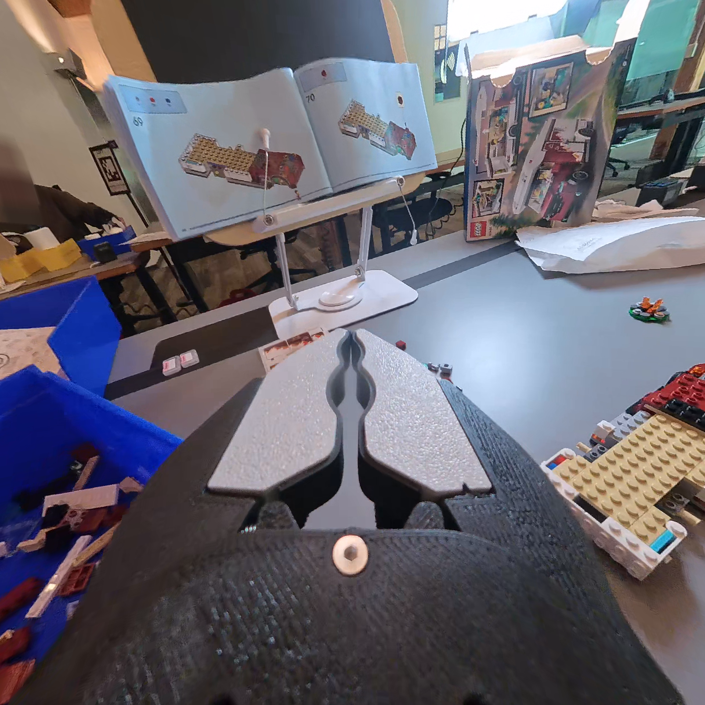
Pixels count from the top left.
Along the viewing direction, how far away is the white book stand @ (343, 297)? Give it in cm. No need to be exact. Write numbers in words.
=> forty-eight centimetres
Along the viewing direction, how far away is the half-built brick model @ (618, 469)? Give it in cm. No need to be exact. Write numbers in words.
=> nineteen centimetres
Along the viewing direction, how far away is pixel (294, 679)? Give it in cm. No need to be exact. Write numbers in words.
=> four centimetres
